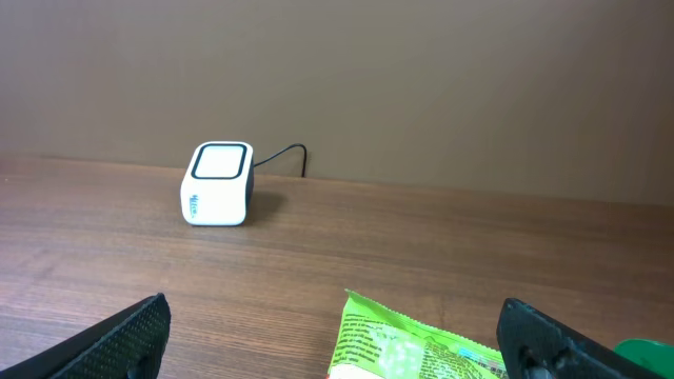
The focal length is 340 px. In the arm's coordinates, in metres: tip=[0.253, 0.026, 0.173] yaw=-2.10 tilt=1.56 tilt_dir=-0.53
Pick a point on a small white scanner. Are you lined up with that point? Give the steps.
Small white scanner: pixel (216, 188)
Going straight down, the gripper lands: below the image
Offset right in the image: about -0.157 m
Offset up in the image: about 0.347 m
Image right, in the arm's axes = (cos(yaw), sin(yaw)) = (cos(-2.10), sin(-2.10)) = (-0.505, -0.863)
Image up, in the arm's axes = (-sin(yaw), cos(yaw)) = (0.863, -0.505)
Move = offset right * image right + offset up * image up = -0.157 * (-0.505, -0.863) + 0.347 * (0.863, -0.505) = (0.379, -0.040) m
Target = tip + move = (0.253, 0.026) + (0.379, -0.040) = (0.632, -0.014) m
Distance to move = sqrt(0.379^2 + (-0.040)^2) = 0.381 m
Lined up (within 0.02 m)? 0.381 >= 0.02, so no
